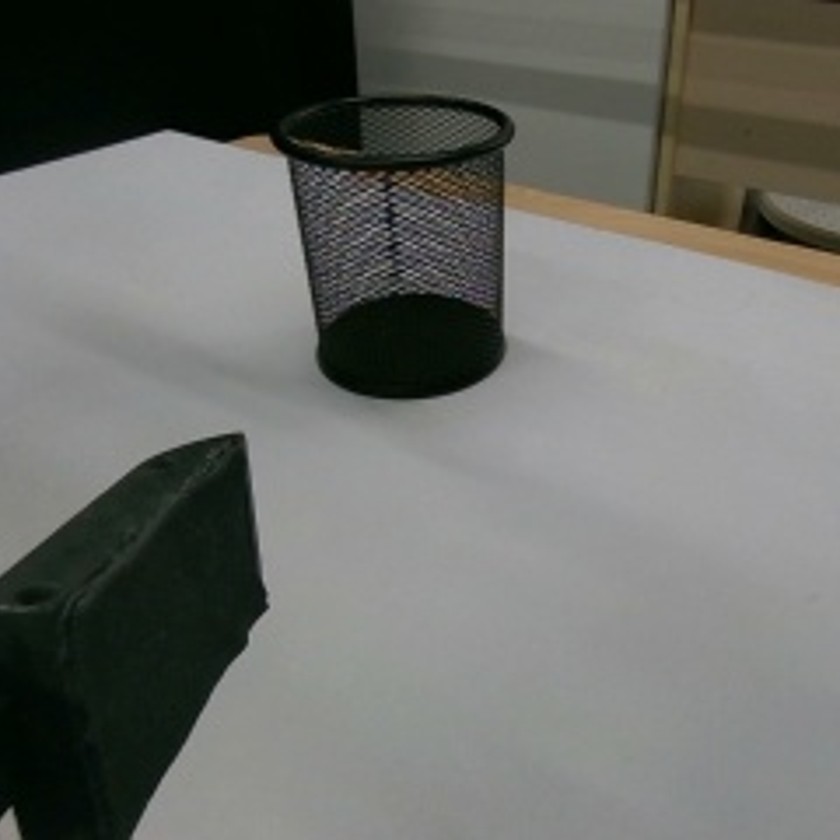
* **the cup near (x=400, y=239) breadth:** 76 mm
* **the cup near (x=400, y=239) length estimate:** 124 mm
* **lens-to-cup near (x=400, y=239) distance:** 270 mm
